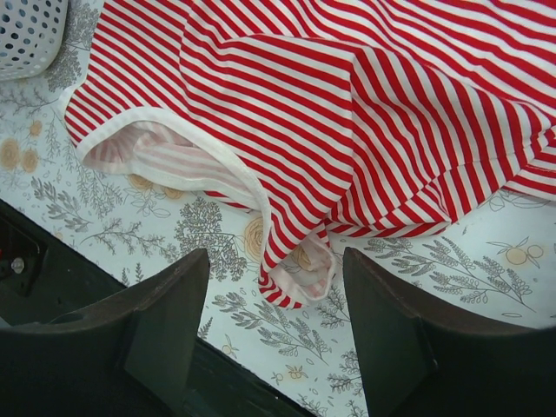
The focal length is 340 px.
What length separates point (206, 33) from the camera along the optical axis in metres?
0.256

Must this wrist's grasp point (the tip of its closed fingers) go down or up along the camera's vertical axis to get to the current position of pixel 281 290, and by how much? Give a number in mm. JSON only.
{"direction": "down", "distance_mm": 37}

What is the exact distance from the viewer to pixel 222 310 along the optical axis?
301 millimetres

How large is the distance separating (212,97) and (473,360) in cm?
24.0

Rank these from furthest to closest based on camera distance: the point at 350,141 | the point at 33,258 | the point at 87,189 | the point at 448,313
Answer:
the point at 33,258, the point at 87,189, the point at 350,141, the point at 448,313

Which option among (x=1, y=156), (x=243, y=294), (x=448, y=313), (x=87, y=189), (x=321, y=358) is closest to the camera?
(x=448, y=313)

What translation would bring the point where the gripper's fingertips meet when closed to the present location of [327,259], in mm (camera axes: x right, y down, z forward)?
(37, 15, 100)

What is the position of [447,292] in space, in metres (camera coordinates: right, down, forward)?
(0.118, 0.056, 0.236)

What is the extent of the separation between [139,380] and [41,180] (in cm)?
40.8

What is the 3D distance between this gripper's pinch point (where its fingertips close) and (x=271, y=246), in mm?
81

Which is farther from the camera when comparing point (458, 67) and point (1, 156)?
point (1, 156)

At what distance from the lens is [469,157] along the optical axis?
8.57 inches

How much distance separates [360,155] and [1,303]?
46.7 centimetres

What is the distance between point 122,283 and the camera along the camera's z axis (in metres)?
0.344

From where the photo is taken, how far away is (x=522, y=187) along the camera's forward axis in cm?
21.5

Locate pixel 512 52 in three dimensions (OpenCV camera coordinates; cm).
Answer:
(13.6, -9.2, 19.5)

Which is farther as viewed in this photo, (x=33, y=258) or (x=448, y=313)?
(x=33, y=258)

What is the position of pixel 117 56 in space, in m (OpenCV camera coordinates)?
(-0.138, -0.134, 0.290)

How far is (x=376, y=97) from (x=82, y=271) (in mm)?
345

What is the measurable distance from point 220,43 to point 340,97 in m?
0.114

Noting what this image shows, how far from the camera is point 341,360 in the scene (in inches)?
10.30

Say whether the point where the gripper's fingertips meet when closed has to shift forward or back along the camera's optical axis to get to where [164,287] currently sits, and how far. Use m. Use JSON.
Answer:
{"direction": "back", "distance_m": 0.052}

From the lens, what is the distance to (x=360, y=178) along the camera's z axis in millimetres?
226

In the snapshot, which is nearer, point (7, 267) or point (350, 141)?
point (350, 141)

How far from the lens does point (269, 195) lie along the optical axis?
0.251m

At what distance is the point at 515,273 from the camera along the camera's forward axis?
0.221 meters

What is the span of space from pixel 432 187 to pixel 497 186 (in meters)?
0.040
